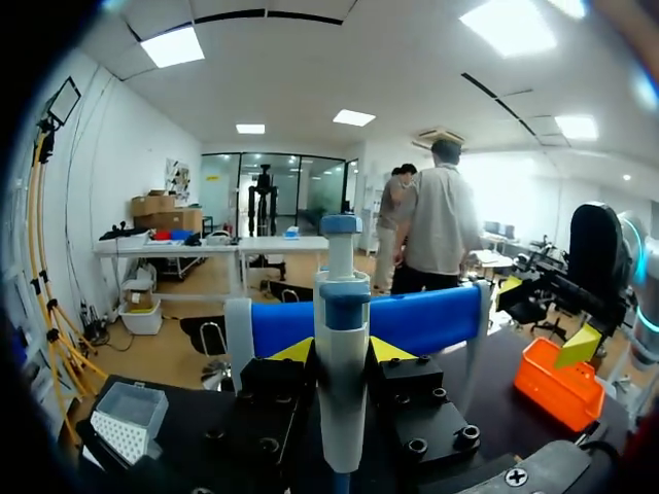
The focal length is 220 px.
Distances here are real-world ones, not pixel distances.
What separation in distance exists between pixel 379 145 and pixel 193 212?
3998 millimetres

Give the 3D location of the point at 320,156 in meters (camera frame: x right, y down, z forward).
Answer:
(-0.503, -2.681, 5.404)

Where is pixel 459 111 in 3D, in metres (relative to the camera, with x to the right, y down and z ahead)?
(1.653, -2.006, 2.176)

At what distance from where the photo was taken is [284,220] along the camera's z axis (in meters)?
5.623

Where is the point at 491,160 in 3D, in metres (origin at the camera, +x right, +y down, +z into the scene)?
(3.229, -2.067, 3.481)

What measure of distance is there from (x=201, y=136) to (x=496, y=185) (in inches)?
283.61

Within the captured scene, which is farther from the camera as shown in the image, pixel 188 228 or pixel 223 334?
pixel 188 228

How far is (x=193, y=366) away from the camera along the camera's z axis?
3.749 feet

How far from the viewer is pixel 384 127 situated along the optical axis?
345.0cm

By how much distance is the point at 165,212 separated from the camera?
214.0cm

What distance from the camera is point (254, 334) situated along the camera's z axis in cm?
15.4

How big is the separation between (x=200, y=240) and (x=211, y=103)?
2.404 m

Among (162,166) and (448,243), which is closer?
(448,243)

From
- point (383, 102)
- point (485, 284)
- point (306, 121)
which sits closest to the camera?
point (485, 284)

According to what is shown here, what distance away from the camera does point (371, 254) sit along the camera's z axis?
4.646 metres

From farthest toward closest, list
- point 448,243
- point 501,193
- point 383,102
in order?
point 501,193
point 383,102
point 448,243

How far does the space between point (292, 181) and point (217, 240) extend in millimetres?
4345

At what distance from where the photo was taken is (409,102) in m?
2.305

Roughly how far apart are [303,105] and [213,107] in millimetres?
1458

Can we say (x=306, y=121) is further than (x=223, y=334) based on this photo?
Yes

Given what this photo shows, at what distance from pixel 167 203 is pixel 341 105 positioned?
3.037 metres

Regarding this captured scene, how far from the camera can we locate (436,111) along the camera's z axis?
2.388 metres

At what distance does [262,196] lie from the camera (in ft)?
9.017
